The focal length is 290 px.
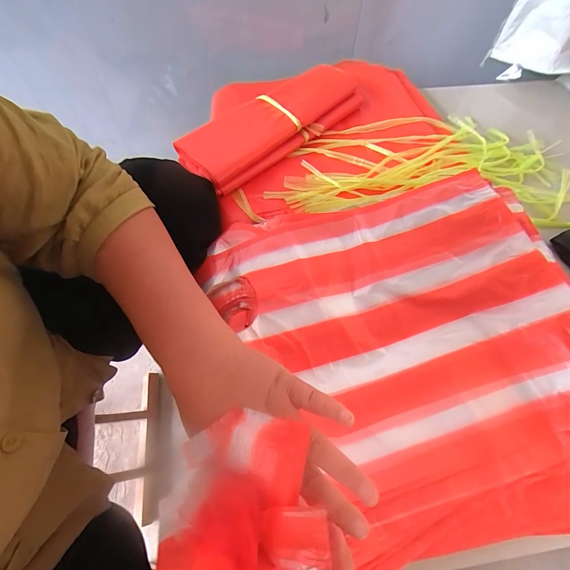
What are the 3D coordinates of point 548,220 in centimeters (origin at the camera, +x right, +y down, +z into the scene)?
(44.1, -10.7, 48.4)

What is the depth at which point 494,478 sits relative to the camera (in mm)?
253

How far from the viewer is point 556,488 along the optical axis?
0.959 feet

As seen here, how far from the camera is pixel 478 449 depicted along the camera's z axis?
0.857 ft

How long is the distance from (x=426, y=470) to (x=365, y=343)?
12.8 centimetres

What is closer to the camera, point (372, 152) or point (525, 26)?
point (372, 152)

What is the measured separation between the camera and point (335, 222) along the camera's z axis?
0.385 m

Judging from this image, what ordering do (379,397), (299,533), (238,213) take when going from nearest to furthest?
(299,533) → (379,397) → (238,213)

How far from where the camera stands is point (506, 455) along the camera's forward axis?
261 mm

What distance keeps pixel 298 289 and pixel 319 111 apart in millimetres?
395

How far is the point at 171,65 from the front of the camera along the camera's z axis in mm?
765

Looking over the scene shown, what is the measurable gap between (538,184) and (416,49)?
0.473 m

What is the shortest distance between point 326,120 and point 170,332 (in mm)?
511

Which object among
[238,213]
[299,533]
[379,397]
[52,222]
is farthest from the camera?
[238,213]

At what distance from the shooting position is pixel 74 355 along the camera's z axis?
360 millimetres

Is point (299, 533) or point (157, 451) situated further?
point (157, 451)

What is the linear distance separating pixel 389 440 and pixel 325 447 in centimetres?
10.4

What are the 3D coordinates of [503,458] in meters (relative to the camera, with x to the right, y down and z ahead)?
(0.200, 0.159, 0.260)

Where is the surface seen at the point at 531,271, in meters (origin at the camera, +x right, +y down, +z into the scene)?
(0.272, -0.014, 0.318)

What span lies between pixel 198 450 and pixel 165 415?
57.6 cm

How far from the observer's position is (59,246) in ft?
0.897

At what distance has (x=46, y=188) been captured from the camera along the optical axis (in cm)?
24.1

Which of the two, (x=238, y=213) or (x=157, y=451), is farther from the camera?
(x=157, y=451)
